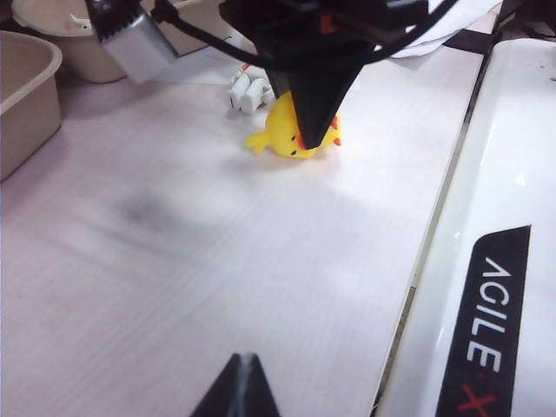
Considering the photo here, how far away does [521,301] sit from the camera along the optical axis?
0.183m

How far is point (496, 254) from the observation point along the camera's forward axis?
0.201 m

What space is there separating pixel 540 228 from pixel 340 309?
0.119 m

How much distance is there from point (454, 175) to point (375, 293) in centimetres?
10.2

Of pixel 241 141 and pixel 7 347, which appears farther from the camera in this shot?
pixel 241 141

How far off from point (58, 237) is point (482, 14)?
16.75 inches

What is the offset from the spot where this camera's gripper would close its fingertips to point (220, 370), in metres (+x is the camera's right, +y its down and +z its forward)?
(-0.018, 0.030, 0.072)

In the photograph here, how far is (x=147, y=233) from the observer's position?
0.214 metres

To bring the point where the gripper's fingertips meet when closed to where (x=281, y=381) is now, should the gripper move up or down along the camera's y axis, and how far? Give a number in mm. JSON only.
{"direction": "down", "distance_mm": 33}

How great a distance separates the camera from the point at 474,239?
20.8 cm

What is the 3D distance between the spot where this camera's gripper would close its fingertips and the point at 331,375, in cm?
8.3

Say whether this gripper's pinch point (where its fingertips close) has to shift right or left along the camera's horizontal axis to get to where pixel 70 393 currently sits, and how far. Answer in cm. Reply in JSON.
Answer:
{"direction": "left", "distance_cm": 7.7}

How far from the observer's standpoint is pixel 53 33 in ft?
0.887

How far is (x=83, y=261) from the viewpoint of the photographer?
7.94 inches

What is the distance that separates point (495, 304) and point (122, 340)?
169mm

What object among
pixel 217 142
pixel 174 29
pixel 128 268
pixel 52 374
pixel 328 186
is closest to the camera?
pixel 52 374

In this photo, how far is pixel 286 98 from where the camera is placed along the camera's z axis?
23.2 cm

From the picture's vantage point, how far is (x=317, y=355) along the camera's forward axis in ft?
0.562

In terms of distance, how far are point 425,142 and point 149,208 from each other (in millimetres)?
183

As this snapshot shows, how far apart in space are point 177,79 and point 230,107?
0.059 meters

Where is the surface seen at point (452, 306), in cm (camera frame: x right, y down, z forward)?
(7.7, 4.5, 18.3)

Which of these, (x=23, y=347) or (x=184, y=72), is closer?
(x=23, y=347)

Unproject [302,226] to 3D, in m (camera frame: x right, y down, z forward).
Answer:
(0.010, 0.009, 0.219)

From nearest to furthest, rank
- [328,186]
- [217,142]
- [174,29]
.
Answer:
[328,186] → [217,142] → [174,29]

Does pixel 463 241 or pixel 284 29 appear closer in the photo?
pixel 284 29

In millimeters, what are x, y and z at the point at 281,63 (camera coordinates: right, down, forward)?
(-2, -66, 178)

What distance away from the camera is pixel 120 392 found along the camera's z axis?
160 mm
